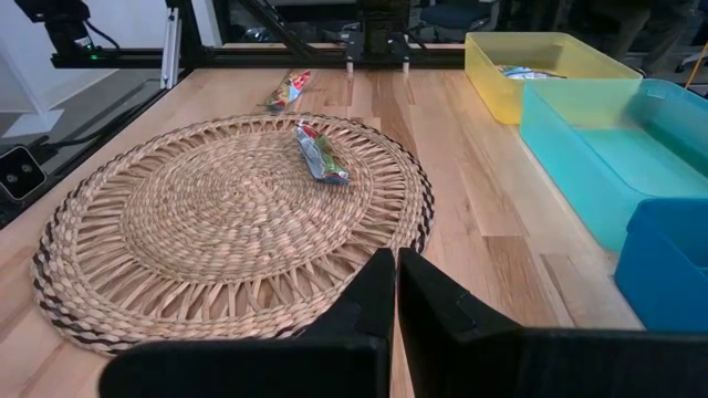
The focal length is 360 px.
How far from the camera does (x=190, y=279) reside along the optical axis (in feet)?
0.904

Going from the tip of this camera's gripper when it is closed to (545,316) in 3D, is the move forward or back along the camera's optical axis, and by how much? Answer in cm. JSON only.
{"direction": "forward", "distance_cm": 14.4}

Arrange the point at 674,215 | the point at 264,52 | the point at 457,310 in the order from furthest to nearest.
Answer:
the point at 264,52
the point at 674,215
the point at 457,310

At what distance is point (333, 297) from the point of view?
0.259 meters

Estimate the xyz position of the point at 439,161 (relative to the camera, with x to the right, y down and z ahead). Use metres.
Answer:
(0.076, -0.054, 0.430)

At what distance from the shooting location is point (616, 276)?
0.277m

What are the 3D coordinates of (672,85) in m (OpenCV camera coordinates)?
(0.383, -0.156, 0.437)

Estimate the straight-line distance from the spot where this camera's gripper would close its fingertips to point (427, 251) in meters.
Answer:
0.202

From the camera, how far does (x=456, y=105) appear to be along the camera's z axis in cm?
57.2

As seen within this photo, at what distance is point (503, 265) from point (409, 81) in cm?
49.2

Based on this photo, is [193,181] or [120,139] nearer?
[193,181]

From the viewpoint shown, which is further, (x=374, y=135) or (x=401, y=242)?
(x=374, y=135)

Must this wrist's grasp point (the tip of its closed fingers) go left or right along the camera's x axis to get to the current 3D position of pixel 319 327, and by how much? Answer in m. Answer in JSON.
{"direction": "left", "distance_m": 0.021}

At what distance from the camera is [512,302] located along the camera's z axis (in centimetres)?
26.3

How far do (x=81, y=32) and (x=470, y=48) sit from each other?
744mm

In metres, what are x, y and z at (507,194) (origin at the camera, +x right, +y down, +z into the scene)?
(0.143, -0.010, 0.375)

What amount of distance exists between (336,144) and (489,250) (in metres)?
0.239

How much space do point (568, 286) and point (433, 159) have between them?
22.3cm

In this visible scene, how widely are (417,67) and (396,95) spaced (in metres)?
0.139

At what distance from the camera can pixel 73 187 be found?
0.372 metres

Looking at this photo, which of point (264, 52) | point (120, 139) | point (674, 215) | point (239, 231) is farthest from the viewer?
point (264, 52)

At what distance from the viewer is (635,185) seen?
1.255ft

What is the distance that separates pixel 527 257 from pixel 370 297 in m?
0.275

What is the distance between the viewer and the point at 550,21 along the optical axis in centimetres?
225.8

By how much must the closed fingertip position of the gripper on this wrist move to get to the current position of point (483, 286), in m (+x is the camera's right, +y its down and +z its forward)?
(0.075, 0.052, 0.167)

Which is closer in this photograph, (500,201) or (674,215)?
(674,215)

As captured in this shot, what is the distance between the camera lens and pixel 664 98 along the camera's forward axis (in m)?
0.446
